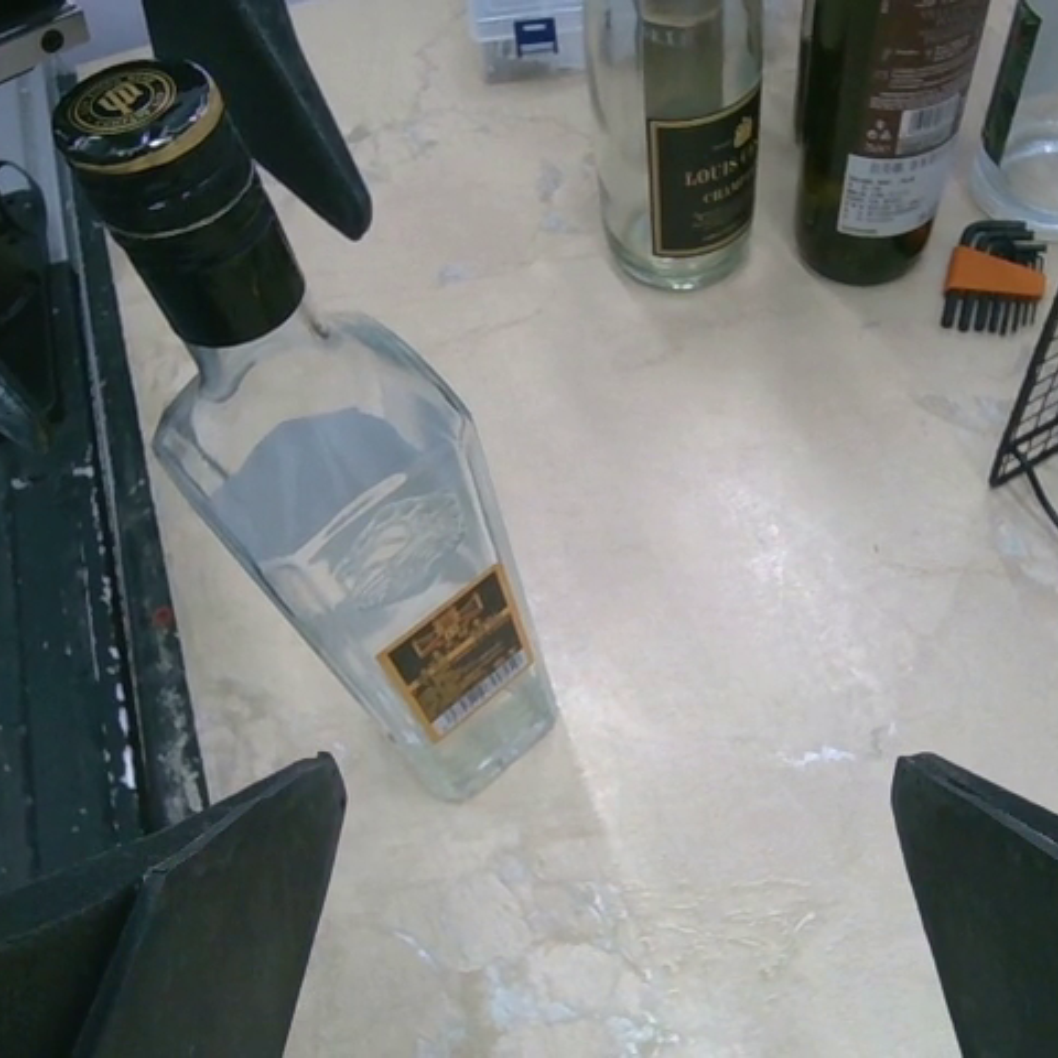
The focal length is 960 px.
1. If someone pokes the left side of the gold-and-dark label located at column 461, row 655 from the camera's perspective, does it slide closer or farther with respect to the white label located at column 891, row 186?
closer
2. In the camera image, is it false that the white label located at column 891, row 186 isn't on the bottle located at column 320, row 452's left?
no
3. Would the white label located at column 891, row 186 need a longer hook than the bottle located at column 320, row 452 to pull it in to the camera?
yes
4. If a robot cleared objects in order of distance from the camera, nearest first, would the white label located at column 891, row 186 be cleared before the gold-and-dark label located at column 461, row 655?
no
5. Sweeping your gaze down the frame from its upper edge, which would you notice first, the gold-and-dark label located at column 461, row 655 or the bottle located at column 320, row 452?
the bottle
